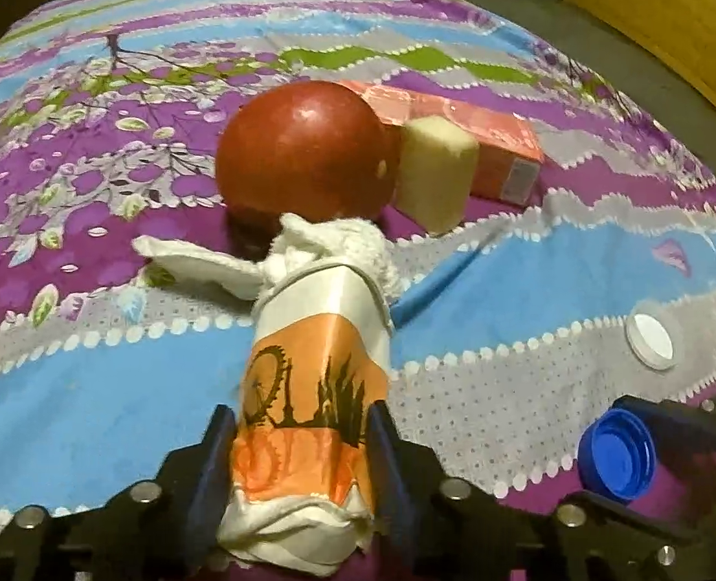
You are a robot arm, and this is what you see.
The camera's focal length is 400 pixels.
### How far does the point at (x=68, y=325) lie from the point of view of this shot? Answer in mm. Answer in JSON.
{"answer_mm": 121}

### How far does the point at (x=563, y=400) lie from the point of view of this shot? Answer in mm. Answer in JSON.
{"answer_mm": 140}

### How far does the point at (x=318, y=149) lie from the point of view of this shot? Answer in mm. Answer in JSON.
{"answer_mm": 130}

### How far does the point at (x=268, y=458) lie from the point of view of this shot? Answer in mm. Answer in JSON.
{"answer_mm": 91}

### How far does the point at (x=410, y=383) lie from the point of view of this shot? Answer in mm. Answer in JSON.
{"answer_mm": 134}

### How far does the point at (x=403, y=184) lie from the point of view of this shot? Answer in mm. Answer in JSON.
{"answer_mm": 187}

